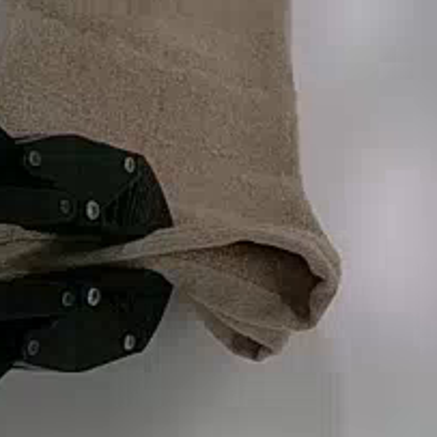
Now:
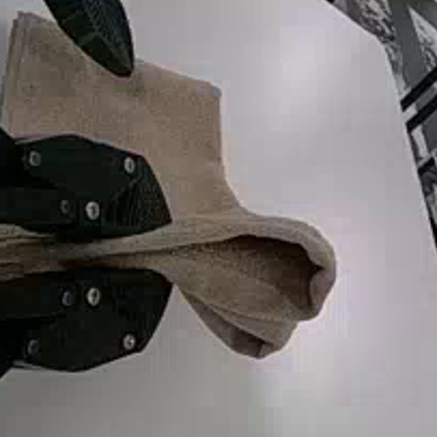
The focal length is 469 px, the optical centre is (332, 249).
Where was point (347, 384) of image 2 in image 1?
out of view
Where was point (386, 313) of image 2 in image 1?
out of view
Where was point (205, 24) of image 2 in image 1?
out of view
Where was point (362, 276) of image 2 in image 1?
out of view
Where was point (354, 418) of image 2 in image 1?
out of view
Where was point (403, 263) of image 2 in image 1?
out of view
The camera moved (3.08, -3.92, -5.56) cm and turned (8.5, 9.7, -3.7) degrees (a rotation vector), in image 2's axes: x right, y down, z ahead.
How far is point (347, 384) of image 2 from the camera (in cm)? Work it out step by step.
Same point in image 1: out of view, so can't triangulate
Estimated depth ≈ 41.4 cm
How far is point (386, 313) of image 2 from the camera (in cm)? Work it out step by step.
Same point in image 1: out of view, so can't triangulate
Estimated depth ≈ 49.7 cm
